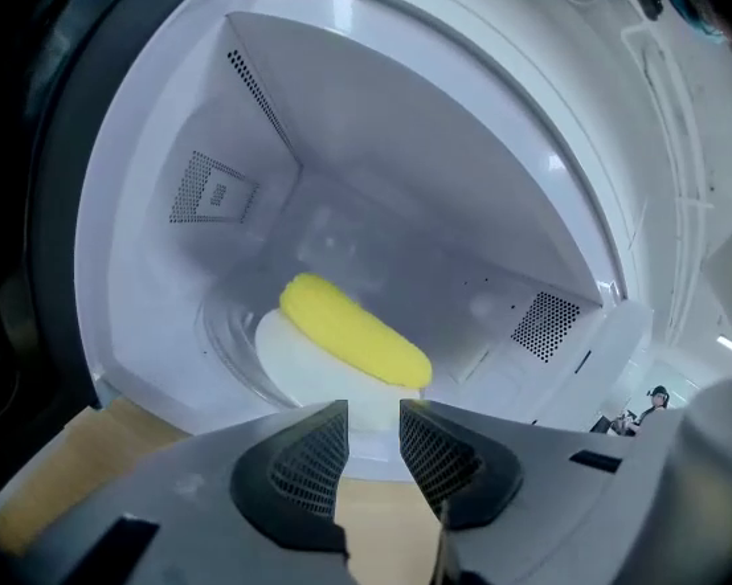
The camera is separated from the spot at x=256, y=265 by 0.250 metres.
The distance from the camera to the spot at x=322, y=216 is 0.281 metres.
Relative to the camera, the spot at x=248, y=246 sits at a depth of 0.232 metres.
